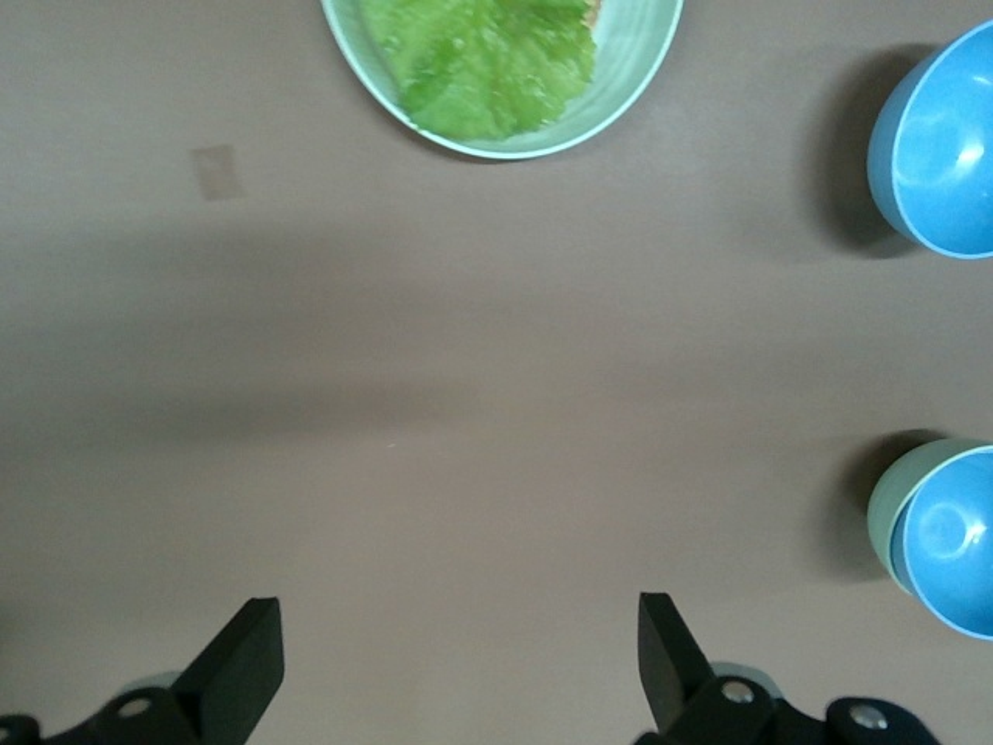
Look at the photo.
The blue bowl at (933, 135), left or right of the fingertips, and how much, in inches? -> About 11.3 in right, I think.
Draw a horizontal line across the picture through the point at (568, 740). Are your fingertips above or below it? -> The fingertips appear above the point at (568, 740) in the picture.
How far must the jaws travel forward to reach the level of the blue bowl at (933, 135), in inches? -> Roughly 9.3 in ahead of the tips.
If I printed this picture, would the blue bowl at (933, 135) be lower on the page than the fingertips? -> No.
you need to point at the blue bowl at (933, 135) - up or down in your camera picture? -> The answer is up.
